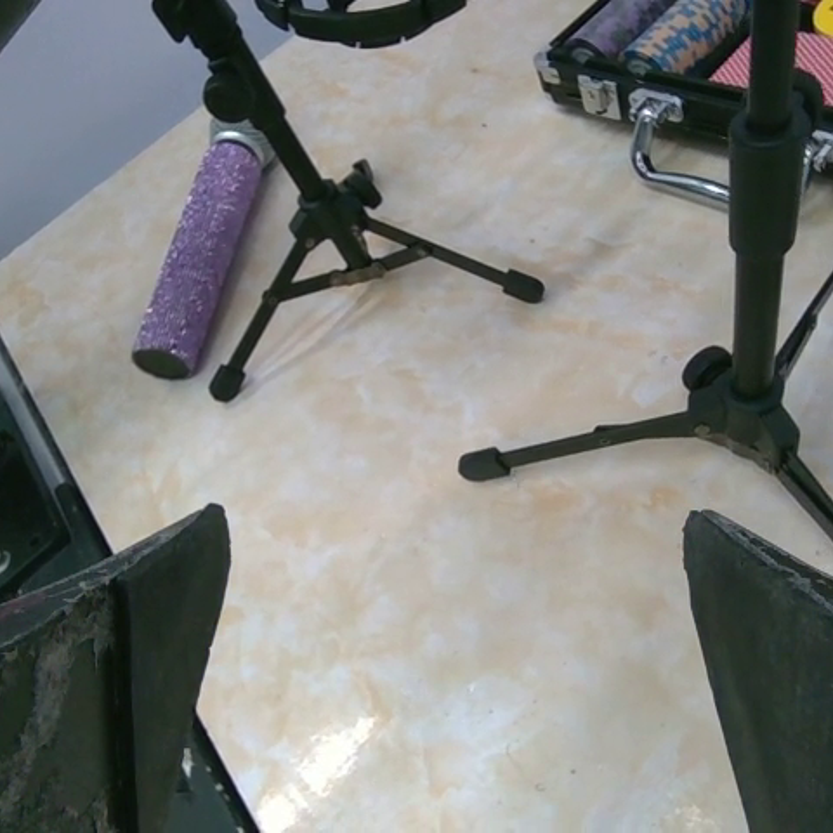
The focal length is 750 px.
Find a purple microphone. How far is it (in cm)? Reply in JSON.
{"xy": [176, 325], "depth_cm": 44.9}
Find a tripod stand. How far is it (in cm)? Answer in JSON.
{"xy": [335, 203], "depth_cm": 40.1}
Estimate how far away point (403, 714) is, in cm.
30.0
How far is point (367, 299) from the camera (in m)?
0.451
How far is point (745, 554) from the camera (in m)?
0.118
